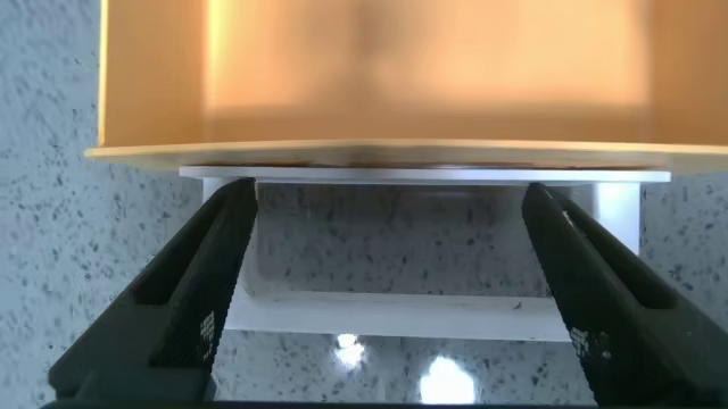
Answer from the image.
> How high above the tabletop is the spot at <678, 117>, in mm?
20
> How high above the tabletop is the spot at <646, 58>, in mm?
0
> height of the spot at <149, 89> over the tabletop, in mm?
42
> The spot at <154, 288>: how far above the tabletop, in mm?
88
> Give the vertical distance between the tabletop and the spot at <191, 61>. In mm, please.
17
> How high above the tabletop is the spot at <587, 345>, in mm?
74
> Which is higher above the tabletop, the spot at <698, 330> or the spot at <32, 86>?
spot at <698, 330>
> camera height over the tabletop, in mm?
164
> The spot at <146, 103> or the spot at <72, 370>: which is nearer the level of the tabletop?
spot at <146, 103>
